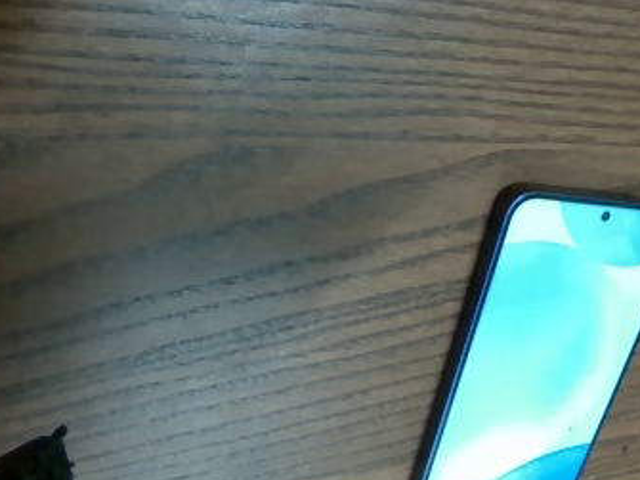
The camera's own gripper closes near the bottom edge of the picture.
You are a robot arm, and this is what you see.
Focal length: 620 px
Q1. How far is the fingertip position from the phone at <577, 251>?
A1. Around 13.2 centimeters, I'd say.

